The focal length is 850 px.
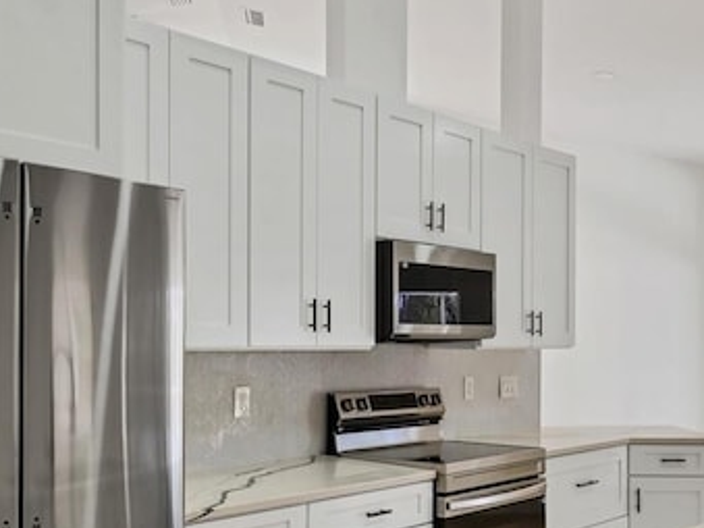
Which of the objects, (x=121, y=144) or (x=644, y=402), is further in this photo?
(x=644, y=402)

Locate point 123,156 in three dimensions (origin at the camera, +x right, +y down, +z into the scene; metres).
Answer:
(-0.62, -0.29, 2.33)

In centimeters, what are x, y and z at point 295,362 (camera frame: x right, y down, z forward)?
(-22, 39, 336)

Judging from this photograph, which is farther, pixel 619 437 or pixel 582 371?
pixel 582 371

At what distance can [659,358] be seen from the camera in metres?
7.64

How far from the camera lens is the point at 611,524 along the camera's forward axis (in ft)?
12.8

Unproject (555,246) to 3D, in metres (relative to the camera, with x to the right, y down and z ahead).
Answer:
(1.01, -0.08, 4.24)

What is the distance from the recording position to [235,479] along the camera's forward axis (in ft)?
9.28

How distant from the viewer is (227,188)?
2797mm

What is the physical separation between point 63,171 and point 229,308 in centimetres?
97

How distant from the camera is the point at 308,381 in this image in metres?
3.40

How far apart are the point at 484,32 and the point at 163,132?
289 centimetres

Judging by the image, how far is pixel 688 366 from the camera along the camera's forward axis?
7.81 metres

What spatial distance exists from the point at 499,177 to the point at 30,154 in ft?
7.88

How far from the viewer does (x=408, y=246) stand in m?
3.34

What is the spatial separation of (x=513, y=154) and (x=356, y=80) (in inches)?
37.7

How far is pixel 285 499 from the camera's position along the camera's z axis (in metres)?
2.47

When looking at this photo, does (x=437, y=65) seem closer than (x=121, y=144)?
No

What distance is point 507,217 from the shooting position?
3968 millimetres

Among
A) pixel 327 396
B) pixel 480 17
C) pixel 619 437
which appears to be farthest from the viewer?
pixel 480 17

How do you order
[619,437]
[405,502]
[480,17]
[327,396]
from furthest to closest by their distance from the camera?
[480,17] > [619,437] > [327,396] > [405,502]

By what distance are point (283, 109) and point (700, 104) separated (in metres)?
4.28

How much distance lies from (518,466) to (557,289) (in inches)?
47.0
